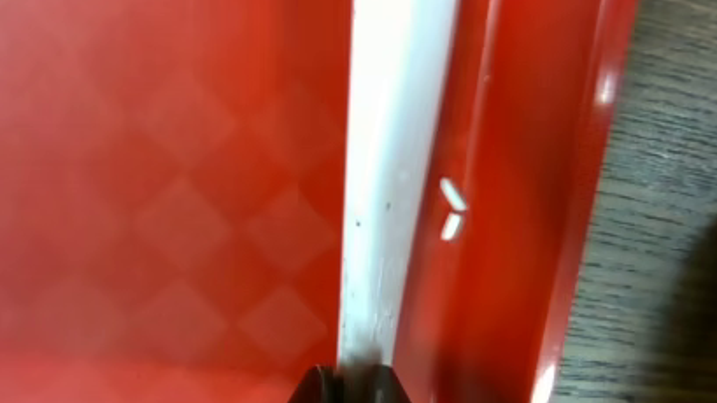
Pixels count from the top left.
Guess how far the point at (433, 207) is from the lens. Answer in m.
roughly 0.099 m
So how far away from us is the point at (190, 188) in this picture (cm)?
roughly 9.4 cm
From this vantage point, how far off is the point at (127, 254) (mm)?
roughly 96 mm
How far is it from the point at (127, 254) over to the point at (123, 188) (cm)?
roughly 1.2 cm
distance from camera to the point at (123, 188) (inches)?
roughly 3.7 in
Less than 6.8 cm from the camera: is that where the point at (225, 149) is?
no
